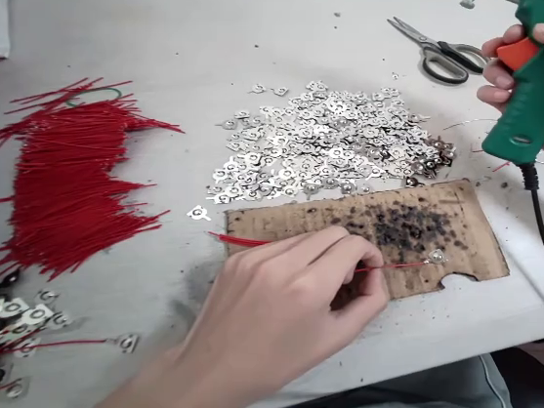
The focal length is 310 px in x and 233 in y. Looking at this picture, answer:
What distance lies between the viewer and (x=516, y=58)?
15.0 centimetres

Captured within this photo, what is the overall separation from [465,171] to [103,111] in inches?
12.79

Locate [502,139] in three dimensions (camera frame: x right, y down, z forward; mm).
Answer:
(156, -57, 175)

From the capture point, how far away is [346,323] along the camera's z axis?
0.627 feet

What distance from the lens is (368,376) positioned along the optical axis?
228mm

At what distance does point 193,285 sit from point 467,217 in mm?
215

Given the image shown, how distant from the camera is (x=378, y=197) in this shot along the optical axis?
0.828 feet

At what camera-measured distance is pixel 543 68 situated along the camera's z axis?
0.14 meters

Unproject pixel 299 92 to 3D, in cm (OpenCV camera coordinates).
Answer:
(2.4, -14.6, 30.6)

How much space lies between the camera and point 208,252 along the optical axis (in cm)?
27.4

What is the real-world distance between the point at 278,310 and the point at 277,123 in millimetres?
208

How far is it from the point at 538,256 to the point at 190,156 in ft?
1.04

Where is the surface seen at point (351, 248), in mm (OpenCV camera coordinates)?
(47, 36, 189)

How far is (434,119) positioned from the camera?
10.55 inches

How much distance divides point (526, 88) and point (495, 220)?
0.15 meters

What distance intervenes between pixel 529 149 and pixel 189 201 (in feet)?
0.88

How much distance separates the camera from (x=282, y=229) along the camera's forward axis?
0.26 m

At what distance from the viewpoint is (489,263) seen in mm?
215
